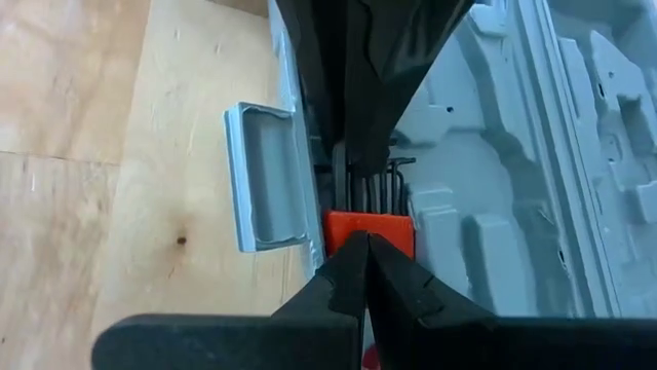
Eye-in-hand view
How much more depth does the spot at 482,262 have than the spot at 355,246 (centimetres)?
Approximately 2.5 cm.
